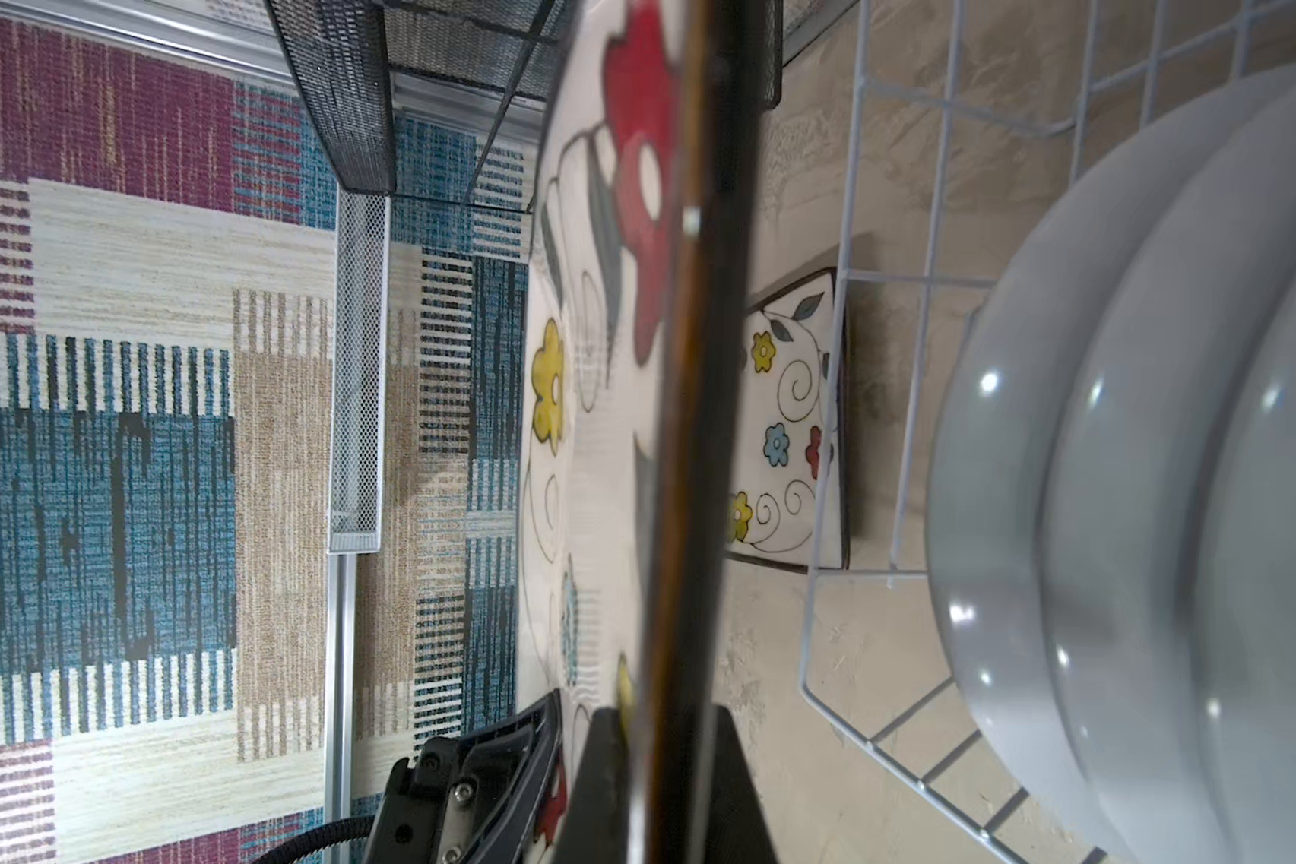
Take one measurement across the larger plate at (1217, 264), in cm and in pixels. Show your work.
Physical size ≈ 13.5 cm
Edge pixels: (1124, 836), (1258, 114)
Size in pixels = √((1258 − 1124)² + (836 − 114)²) = 734 px
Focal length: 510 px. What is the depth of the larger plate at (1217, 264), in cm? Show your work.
Depth = focal length × physical size / size in pixels = 510 × 13.5 / 734 = 9.4 cm
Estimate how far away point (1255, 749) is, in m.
0.08
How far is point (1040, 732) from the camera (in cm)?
12.0
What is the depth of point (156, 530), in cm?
56.3
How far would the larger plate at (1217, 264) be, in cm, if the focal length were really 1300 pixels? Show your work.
Depth = focal length × physical size / size in pixels = 1300 × 13.5 / 734 = 23.9 cm
